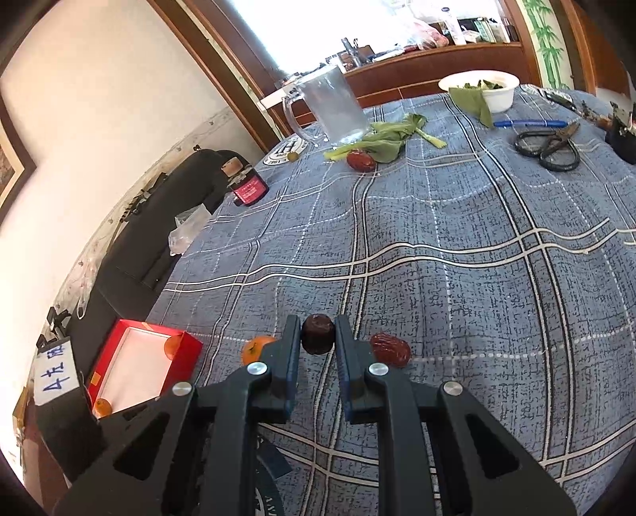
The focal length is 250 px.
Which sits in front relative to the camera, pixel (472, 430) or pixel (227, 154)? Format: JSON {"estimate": "pixel (472, 430)"}
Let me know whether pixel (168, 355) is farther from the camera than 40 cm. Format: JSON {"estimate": false}
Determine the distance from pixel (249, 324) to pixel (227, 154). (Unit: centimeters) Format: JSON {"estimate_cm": 127.9}
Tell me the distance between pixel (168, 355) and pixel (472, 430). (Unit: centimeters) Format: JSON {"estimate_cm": 28.0}
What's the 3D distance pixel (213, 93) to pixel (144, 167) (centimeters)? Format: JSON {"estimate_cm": 71.1}
